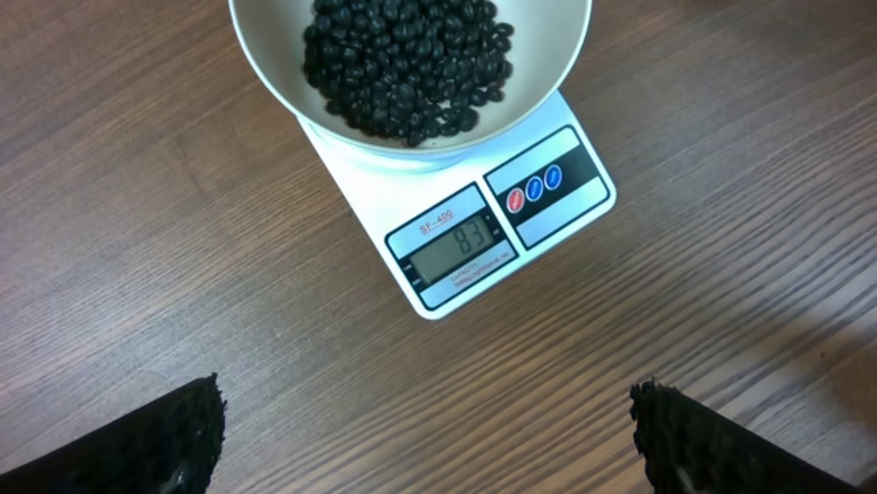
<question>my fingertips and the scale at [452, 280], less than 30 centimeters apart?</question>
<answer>yes</answer>
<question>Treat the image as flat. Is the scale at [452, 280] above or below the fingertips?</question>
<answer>above</answer>
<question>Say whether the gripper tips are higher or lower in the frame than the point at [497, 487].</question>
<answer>higher</answer>
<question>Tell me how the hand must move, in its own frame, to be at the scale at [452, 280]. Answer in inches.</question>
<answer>right 0.3 inches, then down 2.7 inches, then forward 6.7 inches</answer>
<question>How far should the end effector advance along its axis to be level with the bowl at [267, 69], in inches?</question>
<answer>5.9 inches</answer>
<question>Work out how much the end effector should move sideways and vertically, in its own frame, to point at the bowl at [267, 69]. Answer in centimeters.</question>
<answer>left 8.0 centimeters, then up 5.6 centimeters</answer>
